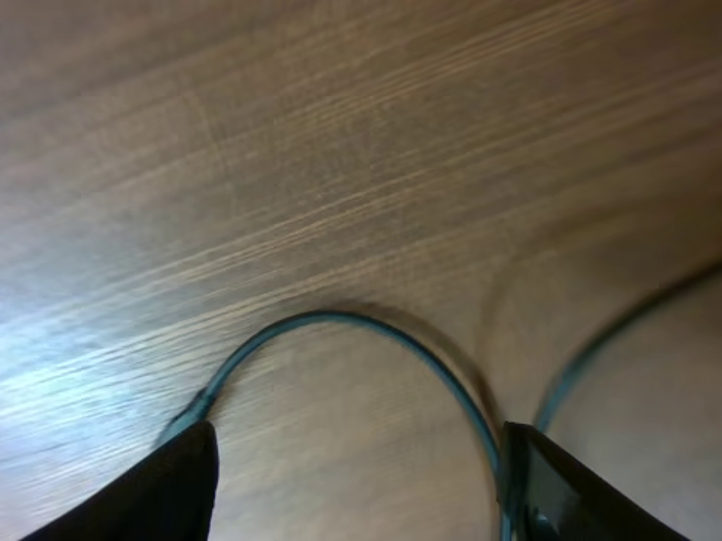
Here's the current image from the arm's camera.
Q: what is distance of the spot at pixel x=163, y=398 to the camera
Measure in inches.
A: The spot at pixel x=163, y=398 lies at roughly 9.2 in from the camera.
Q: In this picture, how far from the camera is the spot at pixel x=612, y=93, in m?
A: The spot at pixel x=612, y=93 sits 0.205 m from the camera.
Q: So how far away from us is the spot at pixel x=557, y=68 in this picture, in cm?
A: The camera is separated from the spot at pixel x=557, y=68 by 20.7 cm.
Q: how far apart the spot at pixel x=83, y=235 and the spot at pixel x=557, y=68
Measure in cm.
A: As the crow flies, the spot at pixel x=83, y=235 to the spot at pixel x=557, y=68 is 23.0 cm.
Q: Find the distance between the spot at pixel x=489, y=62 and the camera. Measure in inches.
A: The camera sees the spot at pixel x=489, y=62 at a depth of 8.3 in.
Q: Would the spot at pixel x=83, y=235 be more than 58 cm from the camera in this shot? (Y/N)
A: N
